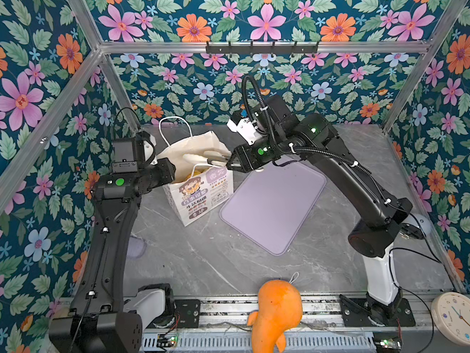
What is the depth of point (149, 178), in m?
0.610
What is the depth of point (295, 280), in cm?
76.6
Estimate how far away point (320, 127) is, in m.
0.497
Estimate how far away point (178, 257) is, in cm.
86.8
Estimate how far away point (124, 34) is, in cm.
93.2
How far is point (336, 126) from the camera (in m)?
1.241
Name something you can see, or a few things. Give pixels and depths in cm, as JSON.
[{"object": "black hook rail", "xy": [230, 49], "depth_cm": 93.6}, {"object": "lilac oval pad", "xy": [137, 246], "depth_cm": 85.9}]
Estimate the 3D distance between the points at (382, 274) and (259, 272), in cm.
38.2
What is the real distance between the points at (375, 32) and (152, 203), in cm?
102.1
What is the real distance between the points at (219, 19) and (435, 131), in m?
0.868
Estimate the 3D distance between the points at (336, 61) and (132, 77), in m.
0.821
